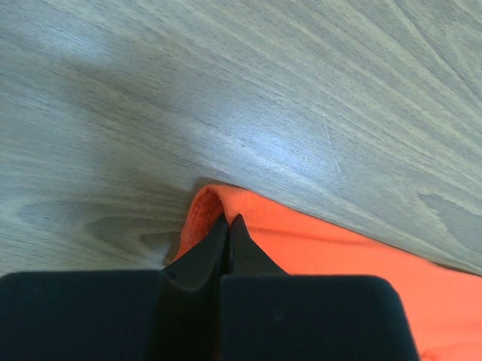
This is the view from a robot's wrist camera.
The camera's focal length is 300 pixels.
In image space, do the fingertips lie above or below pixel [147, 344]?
above
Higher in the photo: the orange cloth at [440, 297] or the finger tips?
the finger tips
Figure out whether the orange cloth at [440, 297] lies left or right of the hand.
right
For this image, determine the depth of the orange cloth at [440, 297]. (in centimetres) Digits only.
25.0
